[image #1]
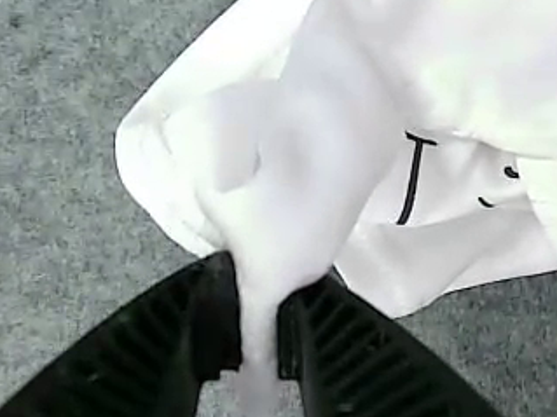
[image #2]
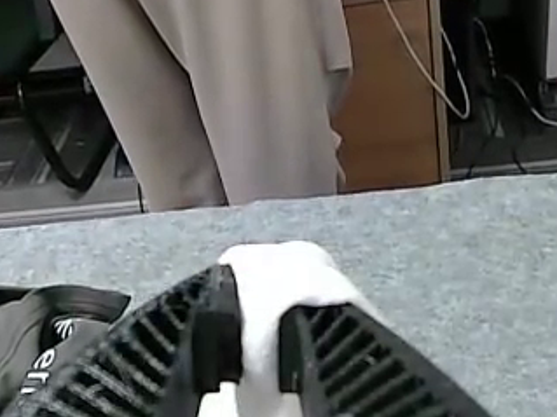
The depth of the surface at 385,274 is 569 mm.
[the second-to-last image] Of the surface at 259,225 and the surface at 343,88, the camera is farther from the surface at 343,88.
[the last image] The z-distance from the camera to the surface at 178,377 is 107 mm.
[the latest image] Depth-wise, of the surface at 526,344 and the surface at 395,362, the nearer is the surface at 395,362.
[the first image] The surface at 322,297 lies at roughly 126 mm from the camera.
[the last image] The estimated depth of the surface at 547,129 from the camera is 1757 mm.
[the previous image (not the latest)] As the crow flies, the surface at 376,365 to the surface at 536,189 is 97 mm.
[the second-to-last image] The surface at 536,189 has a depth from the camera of 187 mm.
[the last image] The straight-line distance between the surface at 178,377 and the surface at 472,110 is 1848 mm.
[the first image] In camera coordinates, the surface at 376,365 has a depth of 107 mm.
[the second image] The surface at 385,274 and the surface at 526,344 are 113 mm apart.
